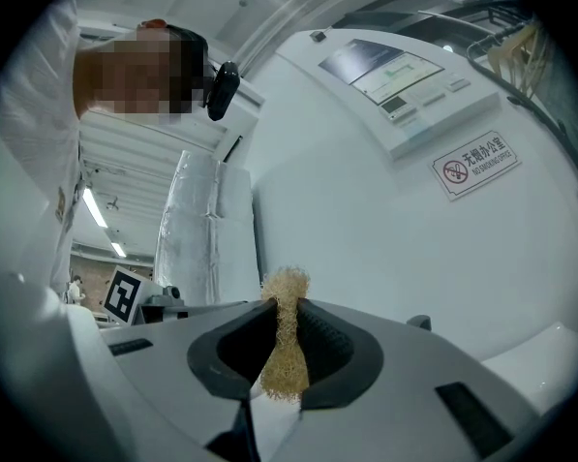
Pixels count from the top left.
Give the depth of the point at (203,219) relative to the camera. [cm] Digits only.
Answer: 48.5
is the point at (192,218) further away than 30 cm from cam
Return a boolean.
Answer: true
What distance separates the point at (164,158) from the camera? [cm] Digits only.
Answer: 133.6
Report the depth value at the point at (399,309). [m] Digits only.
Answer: 0.279
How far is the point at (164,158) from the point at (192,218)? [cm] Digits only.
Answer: 169.3
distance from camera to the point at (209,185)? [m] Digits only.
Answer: 0.557
